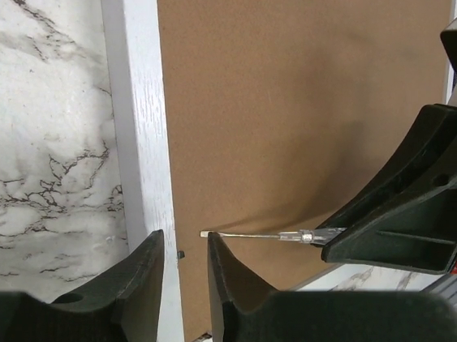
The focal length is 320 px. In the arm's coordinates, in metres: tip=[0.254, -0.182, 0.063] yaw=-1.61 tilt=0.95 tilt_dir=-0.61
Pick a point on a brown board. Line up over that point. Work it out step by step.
Brown board: pixel (293, 96)
Where the gripper would land: (157, 229)
Error right in the image ≈ 0.115 m
Error up in the image ≈ 0.083 m
Image right, in the arm's axes = (cos(yaw), sin(yaw)) = (cos(-1.61), sin(-1.61)) = (-0.039, -0.999)
Image up, in the arm's axes = (-sin(yaw), cos(yaw)) = (0.999, -0.039)
Move = error right × image right + error up × image up = 0.115 × (-0.039, -0.999) + 0.083 × (0.999, -0.039) = (0.078, -0.118) m
Goal = tip + move = (0.254, -0.182) + (0.078, -0.118) = (0.332, -0.300) m
Length of the move = √(0.078² + (-0.118)²) = 0.141 m
Lined up before the move (within 0.02 m)? 0.141 ≥ 0.02, so no
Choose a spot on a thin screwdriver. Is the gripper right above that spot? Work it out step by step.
Thin screwdriver: pixel (322, 235)
Where the gripper would land: (157, 229)
Error right in the image ≈ 0.107 m
Error up in the image ≈ -0.013 m
Image right, in the arm's axes = (cos(yaw), sin(yaw)) = (cos(-1.61), sin(-1.61)) = (-0.039, -0.999)
Image up, in the arm's axes = (-sin(yaw), cos(yaw)) = (0.999, -0.039)
Move = error right × image right + error up × image up = 0.107 × (-0.039, -0.999) + (-0.013) × (0.999, -0.039) = (-0.017, -0.106) m
Goal = tip + move = (0.254, -0.182) + (-0.017, -0.106) = (0.237, -0.288) m
Length of the move = √((-0.017)² + (-0.106)²) = 0.107 m
Lined up (within 0.02 m)? 0.107 ≥ 0.02, so no
